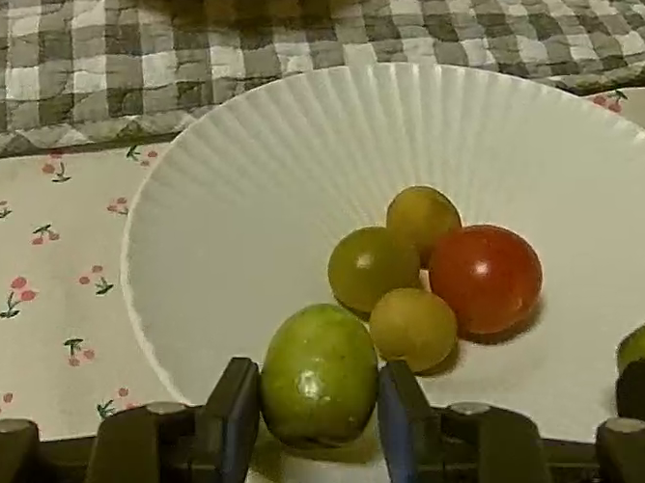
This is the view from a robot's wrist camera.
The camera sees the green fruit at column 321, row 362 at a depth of 0.148 m.
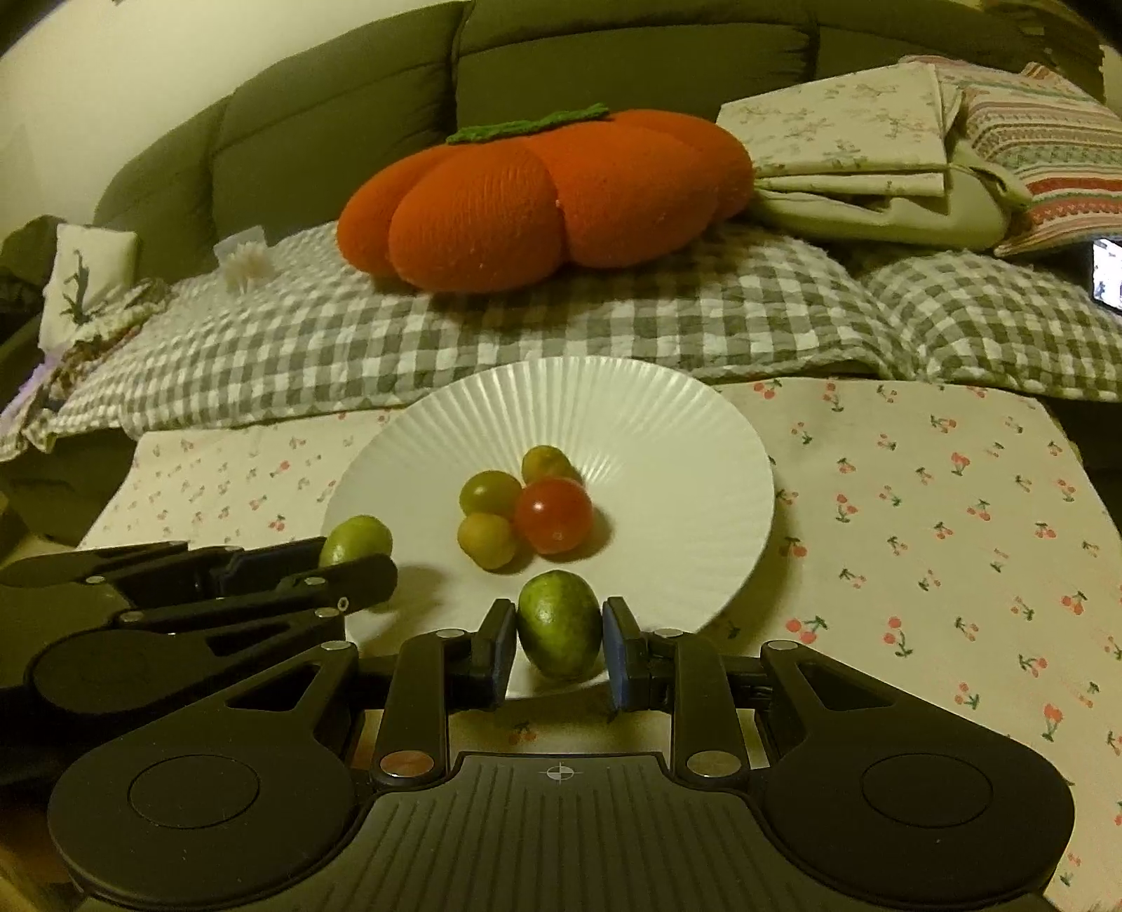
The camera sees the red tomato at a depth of 0.233 m.
